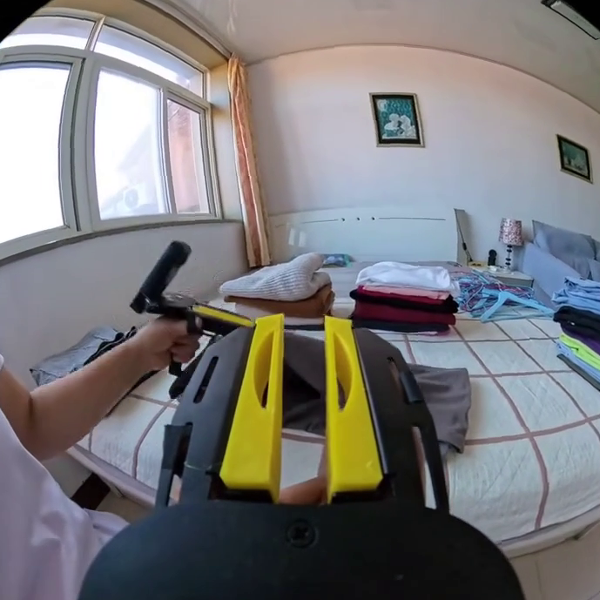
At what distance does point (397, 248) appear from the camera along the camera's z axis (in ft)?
7.904

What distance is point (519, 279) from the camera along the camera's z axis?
1.683 metres

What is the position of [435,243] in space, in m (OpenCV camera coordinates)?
(1.360, -0.626, 2.263)

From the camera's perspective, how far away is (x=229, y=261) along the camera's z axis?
226.6 cm

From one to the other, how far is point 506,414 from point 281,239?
2646 millimetres

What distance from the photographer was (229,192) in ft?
8.096

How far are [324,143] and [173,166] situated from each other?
1.509 m

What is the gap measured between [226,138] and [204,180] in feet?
1.731

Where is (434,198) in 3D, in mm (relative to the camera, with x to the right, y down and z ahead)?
(1349, -1101, 2217)

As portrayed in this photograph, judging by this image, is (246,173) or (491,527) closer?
(491,527)

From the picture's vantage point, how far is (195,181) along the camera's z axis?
2290 mm

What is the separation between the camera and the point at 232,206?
2.492 meters

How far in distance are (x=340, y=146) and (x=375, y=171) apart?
45.4 centimetres

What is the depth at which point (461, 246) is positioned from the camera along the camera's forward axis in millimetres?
2174

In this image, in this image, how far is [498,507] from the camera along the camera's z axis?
0.665 feet

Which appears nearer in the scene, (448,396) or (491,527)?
(491,527)

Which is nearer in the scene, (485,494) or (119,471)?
(485,494)

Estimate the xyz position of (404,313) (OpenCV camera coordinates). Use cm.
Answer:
(33.5, 3.5, 74.3)

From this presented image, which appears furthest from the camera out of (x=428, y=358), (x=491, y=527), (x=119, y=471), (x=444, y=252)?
(x=444, y=252)

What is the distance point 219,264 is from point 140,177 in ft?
3.246

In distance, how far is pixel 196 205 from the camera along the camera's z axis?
2.306 meters

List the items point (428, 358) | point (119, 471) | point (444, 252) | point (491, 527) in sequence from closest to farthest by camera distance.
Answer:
point (491, 527), point (119, 471), point (428, 358), point (444, 252)

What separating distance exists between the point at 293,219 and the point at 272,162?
0.705 metres
